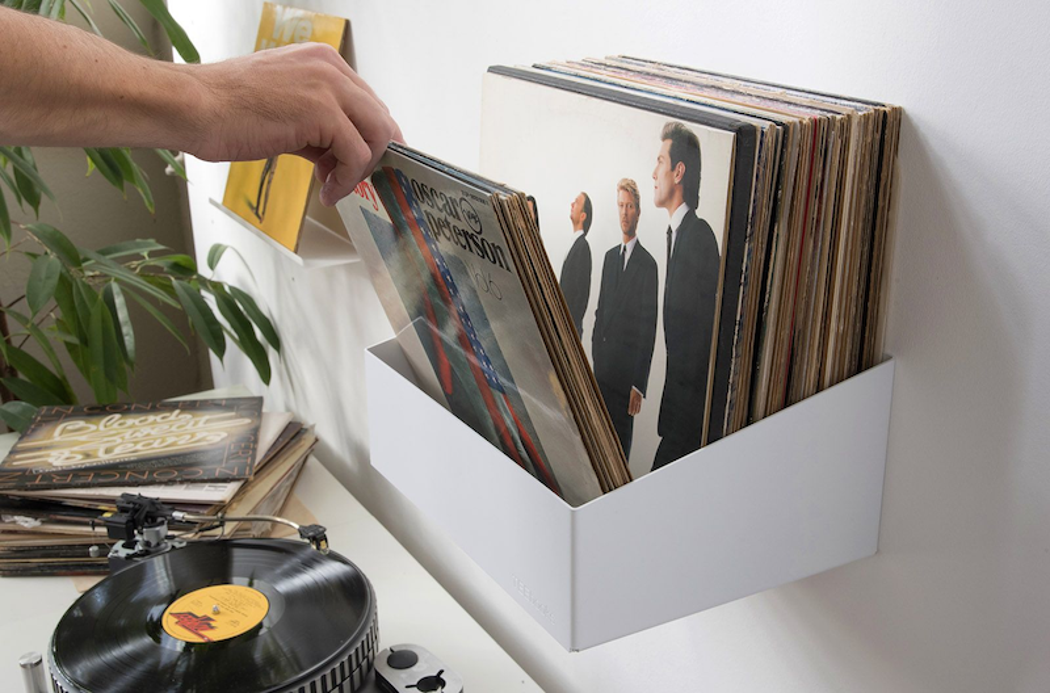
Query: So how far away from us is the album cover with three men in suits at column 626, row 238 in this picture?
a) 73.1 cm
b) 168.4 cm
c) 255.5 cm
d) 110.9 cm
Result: d
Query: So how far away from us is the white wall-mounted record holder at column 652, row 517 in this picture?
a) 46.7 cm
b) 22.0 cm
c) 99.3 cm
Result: c
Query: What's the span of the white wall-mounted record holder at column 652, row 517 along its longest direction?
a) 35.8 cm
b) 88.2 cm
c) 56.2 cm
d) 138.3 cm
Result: a
